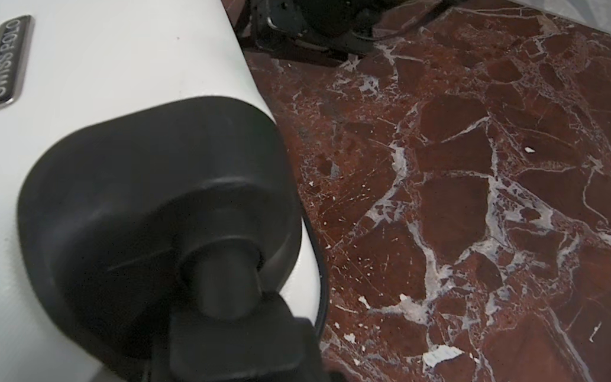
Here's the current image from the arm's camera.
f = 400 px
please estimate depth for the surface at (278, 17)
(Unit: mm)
266 mm

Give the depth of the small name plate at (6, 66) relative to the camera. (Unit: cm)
12.7 cm

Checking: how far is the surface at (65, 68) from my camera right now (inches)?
5.0 in

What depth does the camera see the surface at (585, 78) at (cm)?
45.1 cm

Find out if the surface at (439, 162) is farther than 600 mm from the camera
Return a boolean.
false

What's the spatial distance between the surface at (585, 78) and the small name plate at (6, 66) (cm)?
50.9 cm

